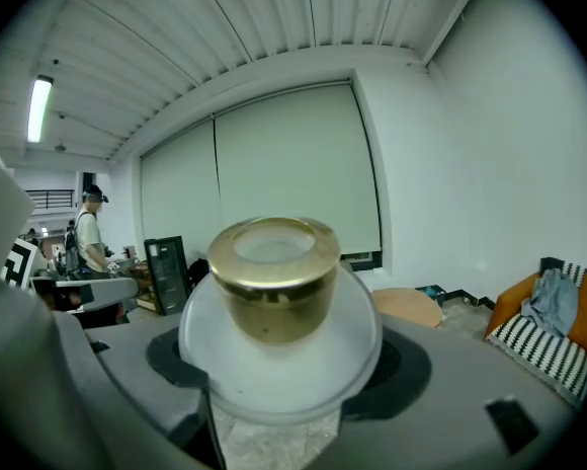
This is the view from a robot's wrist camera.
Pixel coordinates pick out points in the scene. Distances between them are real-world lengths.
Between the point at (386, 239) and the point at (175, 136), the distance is 3.12 meters.
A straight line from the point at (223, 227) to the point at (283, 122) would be 1.43 meters long.
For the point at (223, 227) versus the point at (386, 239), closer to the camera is the point at (386, 239).
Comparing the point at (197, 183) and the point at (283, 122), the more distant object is the point at (197, 183).
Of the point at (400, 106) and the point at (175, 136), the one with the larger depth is the point at (175, 136).
